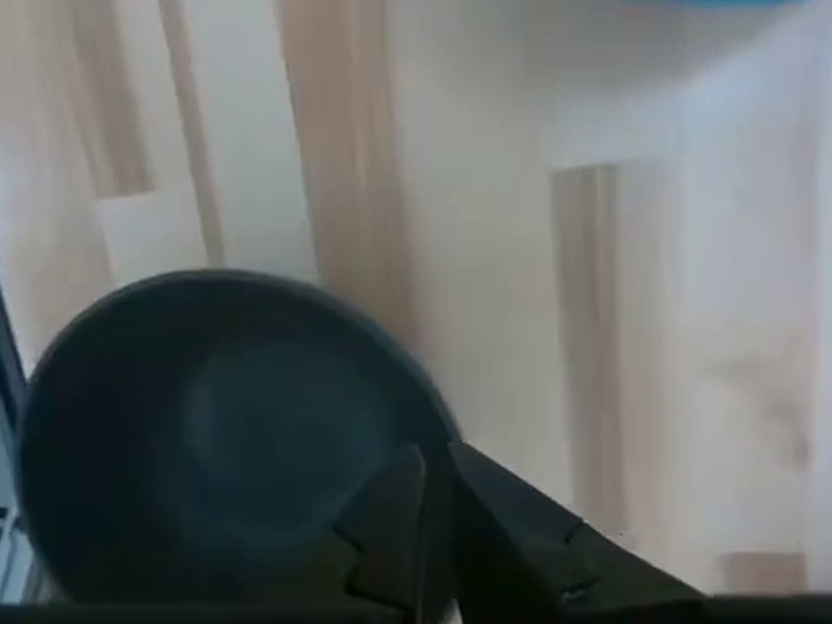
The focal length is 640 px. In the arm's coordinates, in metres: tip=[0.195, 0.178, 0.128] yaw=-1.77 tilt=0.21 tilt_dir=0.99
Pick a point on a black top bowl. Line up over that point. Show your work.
Black top bowl: at (225, 402)
Where the gripper would land: (472, 304)
Offset right in the image ≈ -0.092 m
Offset up in the image ≈ -0.037 m
Image right, in the arm's axes = (cos(yaw), sin(yaw)) = (cos(-1.77), sin(-1.77)) = (-0.198, -0.980)
Image up, in the arm's axes = (-sin(yaw), cos(yaw)) = (0.980, -0.198)
Move = offset right * image right + offset up * image up = -0.092 * (-0.198, -0.980) + (-0.037) * (0.980, -0.198) = (-0.018, 0.097) m
Goal = tip + move = (0.195, 0.178) + (-0.018, 0.097) = (0.177, 0.275) m
Length of the move = sqrt((-0.018)^2 + 0.097^2) = 0.099 m
Lined up before the move (within 0.02 m)? 0.099 >= 0.02, so no
